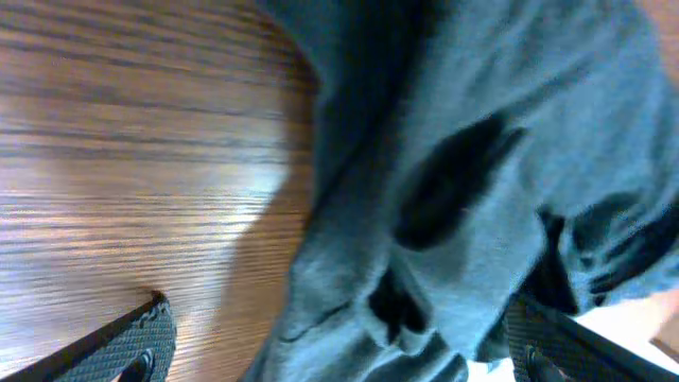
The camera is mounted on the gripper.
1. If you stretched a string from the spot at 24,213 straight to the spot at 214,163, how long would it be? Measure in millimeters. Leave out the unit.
37
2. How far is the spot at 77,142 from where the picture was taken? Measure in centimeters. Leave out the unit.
6.6
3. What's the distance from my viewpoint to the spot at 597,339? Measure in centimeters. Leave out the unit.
6.7
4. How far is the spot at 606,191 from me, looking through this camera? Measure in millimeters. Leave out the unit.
158
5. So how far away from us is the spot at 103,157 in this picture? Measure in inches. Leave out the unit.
2.7
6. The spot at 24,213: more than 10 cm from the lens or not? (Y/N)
N.
